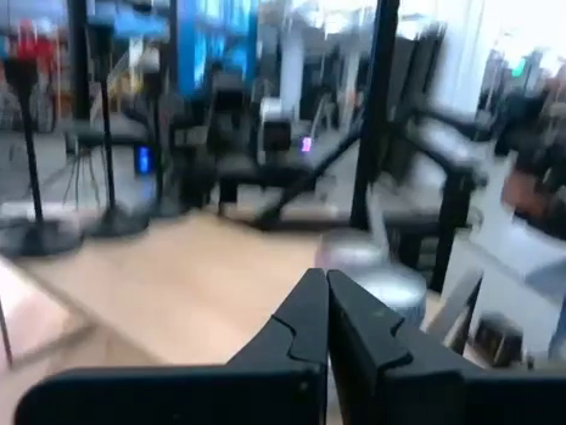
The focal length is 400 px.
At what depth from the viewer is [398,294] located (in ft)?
0.75

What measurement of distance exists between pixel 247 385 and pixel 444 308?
23.7 centimetres

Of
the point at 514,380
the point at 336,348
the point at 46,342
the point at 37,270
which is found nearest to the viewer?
the point at 514,380

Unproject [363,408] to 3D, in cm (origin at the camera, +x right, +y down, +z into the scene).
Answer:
(1.5, 3.6, 7.1)

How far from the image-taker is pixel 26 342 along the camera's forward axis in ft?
1.27

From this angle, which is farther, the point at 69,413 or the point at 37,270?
the point at 37,270

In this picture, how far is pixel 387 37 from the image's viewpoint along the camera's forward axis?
2.246 feet

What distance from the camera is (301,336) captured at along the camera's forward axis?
0.07 metres

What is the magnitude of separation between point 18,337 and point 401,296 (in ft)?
1.24

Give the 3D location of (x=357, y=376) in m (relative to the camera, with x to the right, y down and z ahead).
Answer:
(0.014, 0.031, 0.074)

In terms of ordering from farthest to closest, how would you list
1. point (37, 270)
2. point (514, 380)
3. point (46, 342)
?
point (46, 342), point (37, 270), point (514, 380)

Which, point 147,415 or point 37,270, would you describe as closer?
point 147,415

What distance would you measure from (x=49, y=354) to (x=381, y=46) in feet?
2.17

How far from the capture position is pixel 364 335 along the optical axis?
0.227ft

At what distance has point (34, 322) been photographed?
0.41 m

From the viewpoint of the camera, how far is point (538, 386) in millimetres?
35

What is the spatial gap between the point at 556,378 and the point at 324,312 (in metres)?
0.05

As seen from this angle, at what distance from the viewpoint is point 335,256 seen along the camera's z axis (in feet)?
0.88

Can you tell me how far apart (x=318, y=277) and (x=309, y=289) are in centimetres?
1.0

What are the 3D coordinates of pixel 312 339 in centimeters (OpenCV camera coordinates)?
(0.5, 2.2, 6.7)

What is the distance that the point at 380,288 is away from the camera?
232 millimetres

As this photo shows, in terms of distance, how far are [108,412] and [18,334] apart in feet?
1.47

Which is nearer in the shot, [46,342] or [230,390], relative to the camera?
[230,390]
